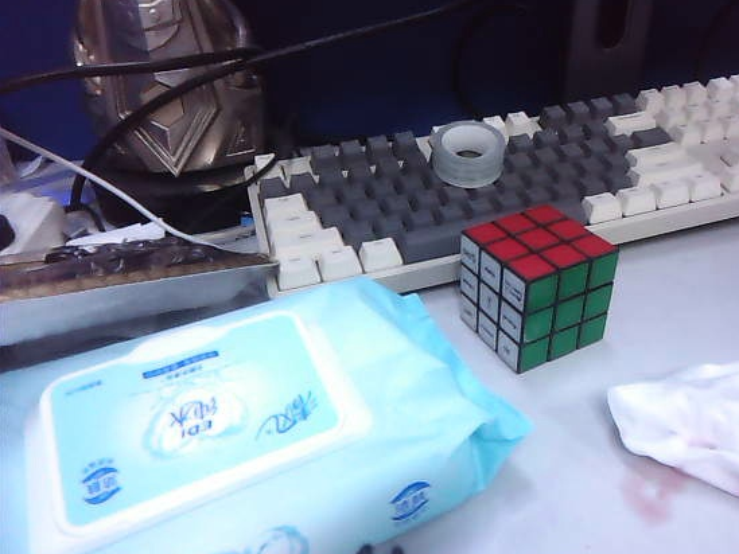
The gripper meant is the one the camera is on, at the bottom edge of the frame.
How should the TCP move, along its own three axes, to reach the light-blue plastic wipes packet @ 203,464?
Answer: 6.9 centimetres left, then 6.2 centimetres down, then 8.4 centimetres forward.
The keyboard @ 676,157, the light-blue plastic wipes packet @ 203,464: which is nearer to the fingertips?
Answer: The light-blue plastic wipes packet.
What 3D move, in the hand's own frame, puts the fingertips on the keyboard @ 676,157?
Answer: 16.5 centimetres right, then 3.3 centimetres down, then 35.0 centimetres forward.
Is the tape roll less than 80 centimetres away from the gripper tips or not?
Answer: Yes.
